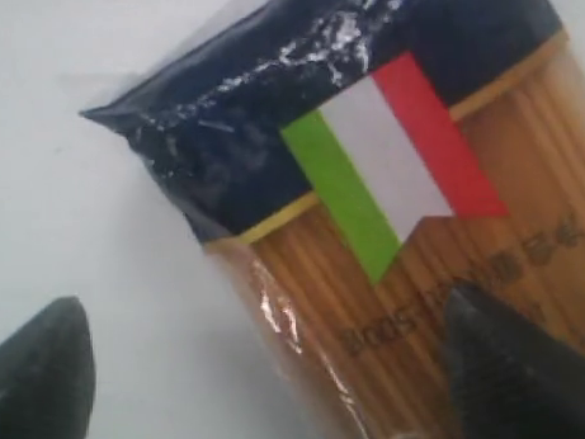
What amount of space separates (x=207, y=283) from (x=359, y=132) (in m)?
0.059

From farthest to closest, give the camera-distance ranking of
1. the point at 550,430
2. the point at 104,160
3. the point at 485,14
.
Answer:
1. the point at 104,160
2. the point at 485,14
3. the point at 550,430

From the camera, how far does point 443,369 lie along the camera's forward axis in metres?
0.124

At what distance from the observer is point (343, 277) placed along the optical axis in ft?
0.403

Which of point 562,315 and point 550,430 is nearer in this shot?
point 550,430

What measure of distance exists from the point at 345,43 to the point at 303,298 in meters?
0.050

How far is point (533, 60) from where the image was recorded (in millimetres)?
114

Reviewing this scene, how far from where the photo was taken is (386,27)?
0.373 ft

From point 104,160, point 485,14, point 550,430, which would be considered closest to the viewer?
point 550,430

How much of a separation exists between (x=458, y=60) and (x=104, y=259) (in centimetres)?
9.4

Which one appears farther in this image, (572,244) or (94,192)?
(94,192)

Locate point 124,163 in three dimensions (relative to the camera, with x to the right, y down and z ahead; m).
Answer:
(-0.040, -0.013, 0.147)

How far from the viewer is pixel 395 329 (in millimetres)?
125

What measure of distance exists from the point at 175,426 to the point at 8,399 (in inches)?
3.28

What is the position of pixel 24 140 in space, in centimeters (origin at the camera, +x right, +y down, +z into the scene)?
(-6.4, -1.9, 14.6)

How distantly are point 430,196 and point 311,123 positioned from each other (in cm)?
2.6

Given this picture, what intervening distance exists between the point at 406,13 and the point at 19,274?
0.111m

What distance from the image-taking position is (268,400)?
0.160 metres

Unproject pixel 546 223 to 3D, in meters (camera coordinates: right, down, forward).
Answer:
(0.047, 0.001, 0.120)

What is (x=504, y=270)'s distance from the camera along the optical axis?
0.123 m

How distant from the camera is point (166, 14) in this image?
138 millimetres

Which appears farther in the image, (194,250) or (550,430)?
(194,250)

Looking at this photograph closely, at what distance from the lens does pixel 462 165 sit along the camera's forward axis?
11.8cm
